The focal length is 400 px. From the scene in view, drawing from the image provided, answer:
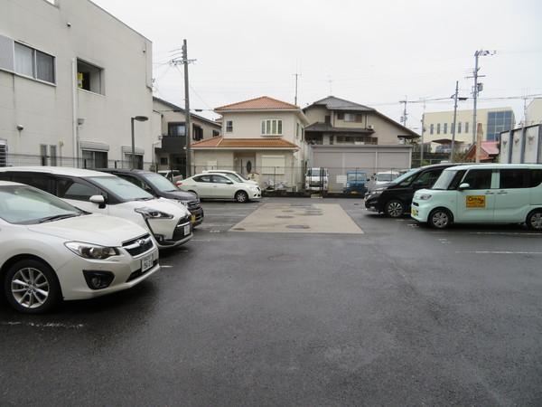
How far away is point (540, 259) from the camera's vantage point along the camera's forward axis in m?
7.45

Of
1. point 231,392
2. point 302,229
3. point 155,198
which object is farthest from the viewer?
point 302,229

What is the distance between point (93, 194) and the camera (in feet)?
23.7

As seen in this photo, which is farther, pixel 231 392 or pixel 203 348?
pixel 203 348

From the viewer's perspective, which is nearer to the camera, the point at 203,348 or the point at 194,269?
the point at 203,348

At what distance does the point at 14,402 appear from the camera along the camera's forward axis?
272cm

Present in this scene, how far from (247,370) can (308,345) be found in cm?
72

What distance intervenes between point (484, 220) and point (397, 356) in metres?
8.53

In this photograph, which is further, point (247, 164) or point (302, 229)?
point (247, 164)

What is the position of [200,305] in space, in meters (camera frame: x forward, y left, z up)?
(4.76, 0.85, -1.22)

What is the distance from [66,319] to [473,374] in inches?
157

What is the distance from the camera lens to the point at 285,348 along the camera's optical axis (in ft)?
11.8

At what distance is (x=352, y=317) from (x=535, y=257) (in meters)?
5.25

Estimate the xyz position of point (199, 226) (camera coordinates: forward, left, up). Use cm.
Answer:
(1145, 208, -67)

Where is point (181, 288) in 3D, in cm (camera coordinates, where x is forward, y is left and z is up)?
(548, 124, -117)

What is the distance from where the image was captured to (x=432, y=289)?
5441mm

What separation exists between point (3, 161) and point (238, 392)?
41.9ft

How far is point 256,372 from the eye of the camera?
3.18m

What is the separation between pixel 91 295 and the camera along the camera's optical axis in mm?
4367

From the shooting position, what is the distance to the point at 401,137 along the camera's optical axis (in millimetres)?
43500

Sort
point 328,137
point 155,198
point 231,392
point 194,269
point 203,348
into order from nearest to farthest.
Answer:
point 231,392
point 203,348
point 194,269
point 155,198
point 328,137

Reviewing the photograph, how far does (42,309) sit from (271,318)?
2.50 metres

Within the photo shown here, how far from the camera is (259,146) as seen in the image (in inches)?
1065
